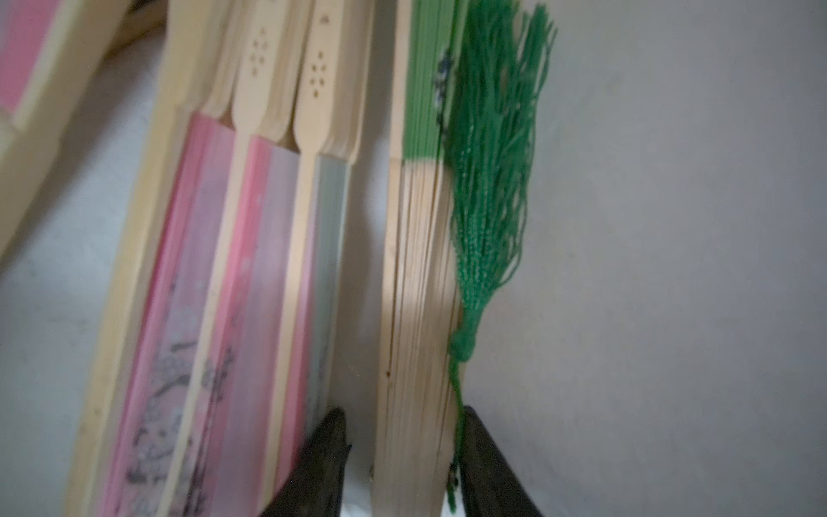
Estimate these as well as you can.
forward TCP travel left to the bamboo folding fan at x=271, y=196 = 1.3 cm.
end effector tip to the green tassel distance = 10.6 cm.
the bamboo folding fan at x=271, y=196 offset from gripper (L/R) = 3.6 cm to the left.
